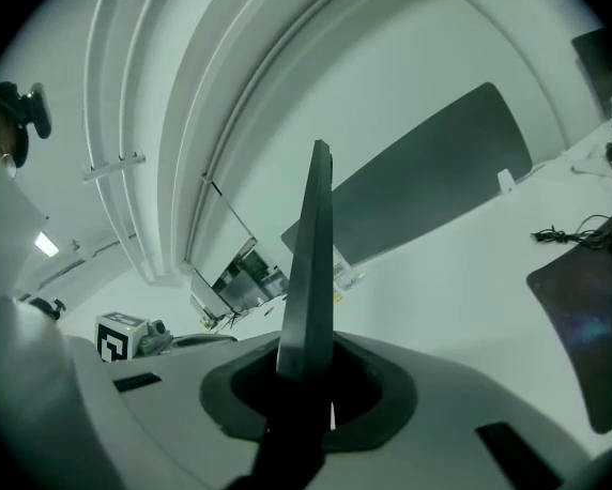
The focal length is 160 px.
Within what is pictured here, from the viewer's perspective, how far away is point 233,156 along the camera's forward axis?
0.92 m

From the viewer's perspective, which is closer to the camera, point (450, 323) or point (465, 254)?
point (450, 323)

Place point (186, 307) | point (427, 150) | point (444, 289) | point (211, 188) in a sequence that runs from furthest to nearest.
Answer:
point (186, 307), point (211, 188), point (427, 150), point (444, 289)

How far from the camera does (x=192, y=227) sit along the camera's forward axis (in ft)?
5.23

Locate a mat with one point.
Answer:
[599, 312]

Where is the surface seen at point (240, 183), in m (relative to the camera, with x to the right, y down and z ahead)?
(-0.434, -0.405, 0.999)

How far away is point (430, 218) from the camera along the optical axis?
356 mm

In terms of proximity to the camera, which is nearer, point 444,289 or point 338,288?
point 444,289

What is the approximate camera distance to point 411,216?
14.95 inches

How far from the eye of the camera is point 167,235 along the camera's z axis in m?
1.71

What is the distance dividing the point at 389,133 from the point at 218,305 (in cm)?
139.2

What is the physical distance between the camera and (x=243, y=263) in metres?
1.70

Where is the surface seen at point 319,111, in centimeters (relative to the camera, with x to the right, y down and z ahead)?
(5.0, -57.5, 58.6)

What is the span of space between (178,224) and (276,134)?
133.4 cm

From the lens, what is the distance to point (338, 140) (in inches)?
24.02

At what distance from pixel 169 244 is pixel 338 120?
2400mm

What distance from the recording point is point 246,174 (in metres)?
0.94

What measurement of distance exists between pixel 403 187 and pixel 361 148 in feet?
1.11
